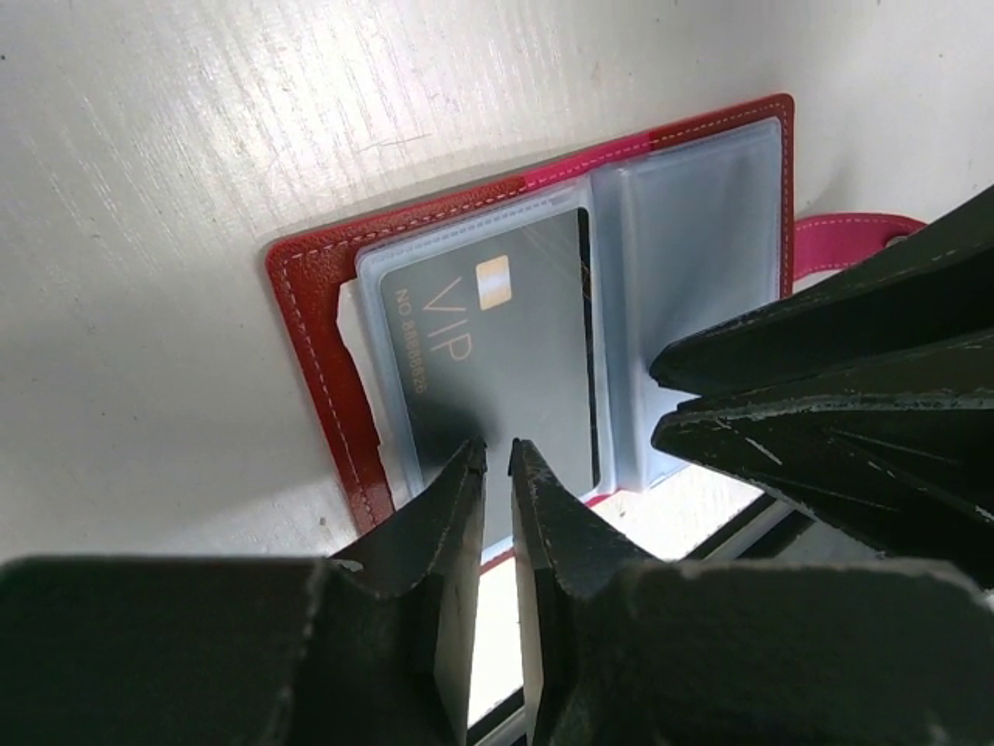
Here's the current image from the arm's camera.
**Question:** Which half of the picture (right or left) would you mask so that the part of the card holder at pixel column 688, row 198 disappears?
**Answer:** right

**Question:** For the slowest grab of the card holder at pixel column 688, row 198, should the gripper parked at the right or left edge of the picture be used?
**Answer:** left

